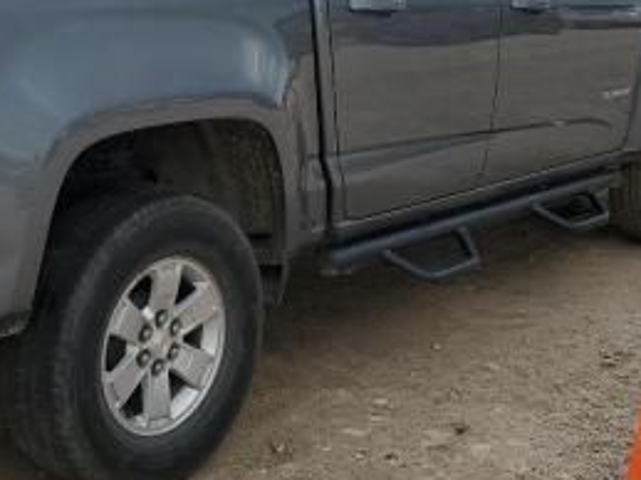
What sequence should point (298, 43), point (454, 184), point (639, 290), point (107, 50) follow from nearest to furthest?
point (107, 50) → point (298, 43) → point (454, 184) → point (639, 290)

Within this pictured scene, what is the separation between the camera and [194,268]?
3.49 m

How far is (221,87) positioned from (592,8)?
227cm

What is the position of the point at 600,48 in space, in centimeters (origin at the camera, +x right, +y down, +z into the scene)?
(110, -77, 529)

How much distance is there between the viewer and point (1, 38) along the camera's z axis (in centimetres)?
283

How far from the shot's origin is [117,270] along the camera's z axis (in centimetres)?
320

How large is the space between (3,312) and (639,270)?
369cm

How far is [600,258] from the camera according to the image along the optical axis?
616 centimetres

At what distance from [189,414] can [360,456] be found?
60 centimetres

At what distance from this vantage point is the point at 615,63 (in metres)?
5.42

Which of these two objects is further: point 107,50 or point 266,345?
point 266,345

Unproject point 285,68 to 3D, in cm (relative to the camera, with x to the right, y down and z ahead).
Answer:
(-10, -49, 369)

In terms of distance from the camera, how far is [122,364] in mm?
3360

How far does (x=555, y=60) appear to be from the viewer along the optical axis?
500 cm

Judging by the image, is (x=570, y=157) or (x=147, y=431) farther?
(x=570, y=157)

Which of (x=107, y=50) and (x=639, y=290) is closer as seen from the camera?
(x=107, y=50)

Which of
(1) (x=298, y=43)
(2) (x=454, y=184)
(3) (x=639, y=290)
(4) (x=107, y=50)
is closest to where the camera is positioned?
(4) (x=107, y=50)

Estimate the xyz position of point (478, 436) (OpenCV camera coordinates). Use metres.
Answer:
(0.47, 0.60, 4.11)

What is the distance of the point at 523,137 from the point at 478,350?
803 millimetres

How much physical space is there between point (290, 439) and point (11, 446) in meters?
0.84

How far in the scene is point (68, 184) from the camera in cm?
339

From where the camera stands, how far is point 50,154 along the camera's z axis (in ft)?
9.76

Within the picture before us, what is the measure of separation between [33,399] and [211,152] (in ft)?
3.17
